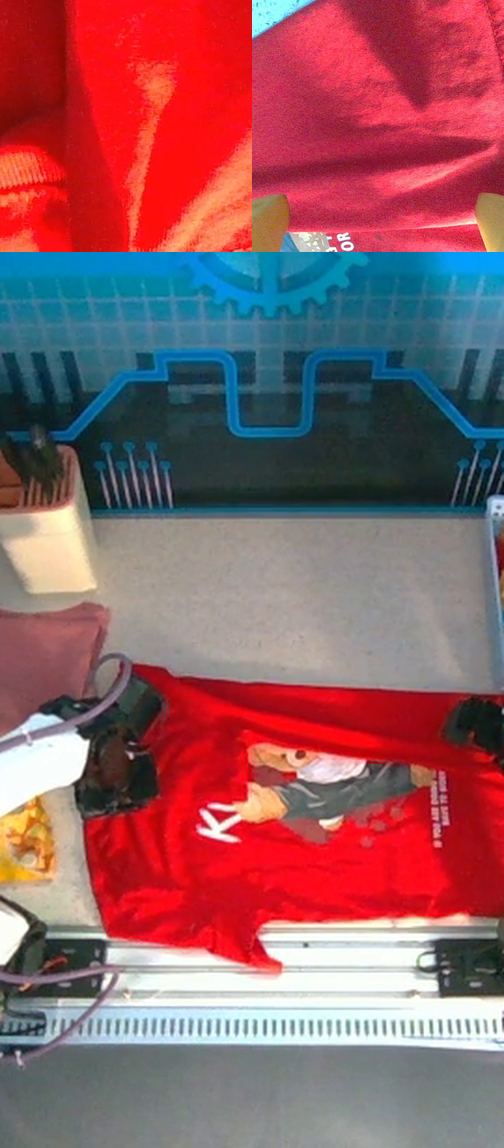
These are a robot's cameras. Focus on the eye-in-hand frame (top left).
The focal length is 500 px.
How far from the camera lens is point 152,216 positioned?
4.41 inches

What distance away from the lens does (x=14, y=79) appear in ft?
0.337

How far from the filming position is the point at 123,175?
10.5 cm

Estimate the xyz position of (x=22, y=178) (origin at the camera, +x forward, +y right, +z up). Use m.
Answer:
(0.105, -0.022, -0.011)

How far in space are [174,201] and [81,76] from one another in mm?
35

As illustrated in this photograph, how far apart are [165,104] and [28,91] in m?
0.029

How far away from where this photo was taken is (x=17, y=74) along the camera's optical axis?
10.3 centimetres

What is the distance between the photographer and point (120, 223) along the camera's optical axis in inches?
4.03

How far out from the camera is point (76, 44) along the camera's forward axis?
99mm

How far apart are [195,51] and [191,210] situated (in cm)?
3.5

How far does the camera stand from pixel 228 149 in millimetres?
110

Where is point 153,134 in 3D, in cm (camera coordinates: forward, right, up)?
(10.9, 0.6, -0.2)

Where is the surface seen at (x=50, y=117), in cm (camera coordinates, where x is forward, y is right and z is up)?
(10.5, -1.6, 0.2)

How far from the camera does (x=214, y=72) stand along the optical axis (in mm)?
109

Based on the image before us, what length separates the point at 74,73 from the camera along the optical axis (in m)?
0.101

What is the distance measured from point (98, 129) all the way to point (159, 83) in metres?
0.016
